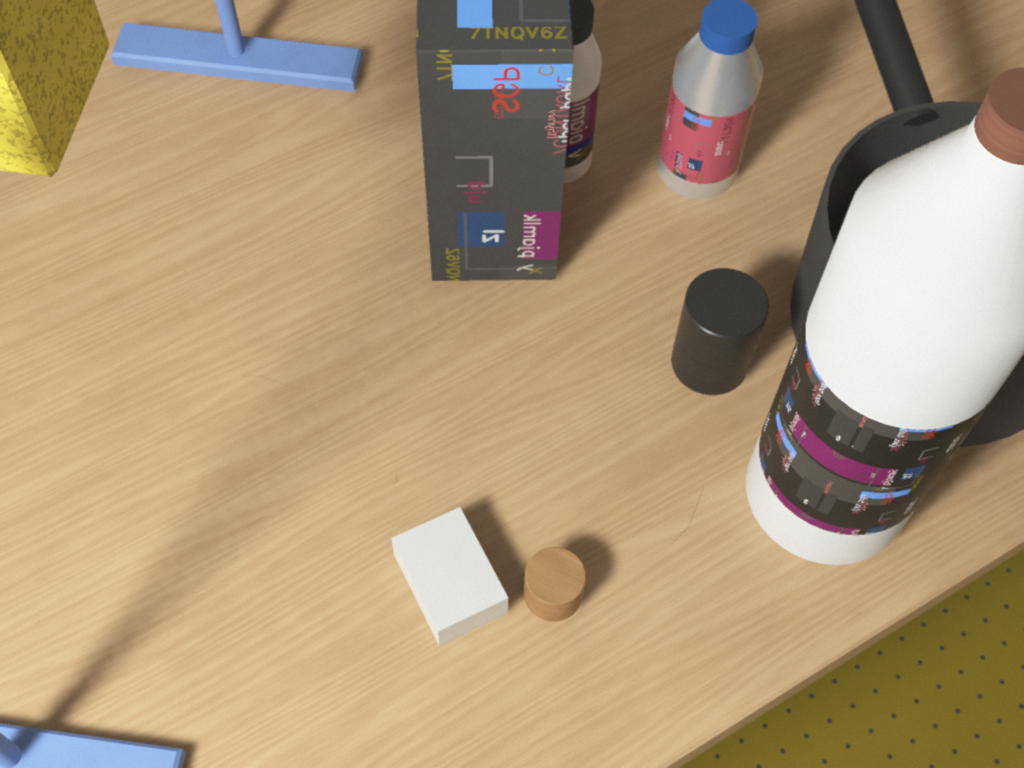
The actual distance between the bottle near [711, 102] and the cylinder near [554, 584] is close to 11.2 inches.
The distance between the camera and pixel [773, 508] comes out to 26.5 inches.
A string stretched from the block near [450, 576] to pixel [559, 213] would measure 8.2 inches.
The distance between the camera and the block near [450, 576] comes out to 25.9 inches.
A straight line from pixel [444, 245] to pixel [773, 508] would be 9.3 inches long.
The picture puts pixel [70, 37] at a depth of 19.8 inches.
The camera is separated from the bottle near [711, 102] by 28.7 inches.
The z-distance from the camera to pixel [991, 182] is 17.9 inches.
